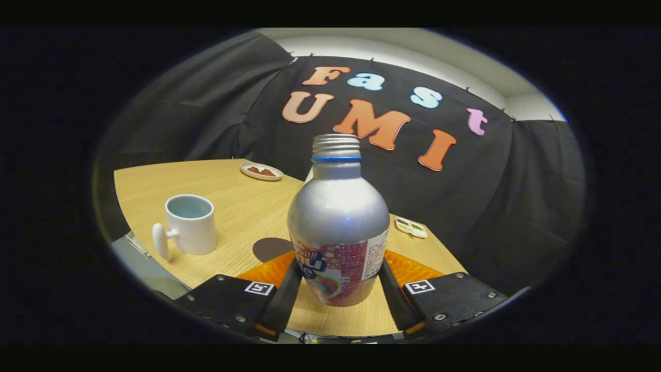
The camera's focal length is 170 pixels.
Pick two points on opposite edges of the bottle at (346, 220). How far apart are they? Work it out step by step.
True size ≈ 6.4 cm
Edges: (288, 210), (388, 228)
Apparent size = √((388 - 288)² + (228 - 210)²) = 102 px
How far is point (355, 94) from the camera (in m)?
0.863
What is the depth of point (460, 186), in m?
0.771
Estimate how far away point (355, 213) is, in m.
0.090
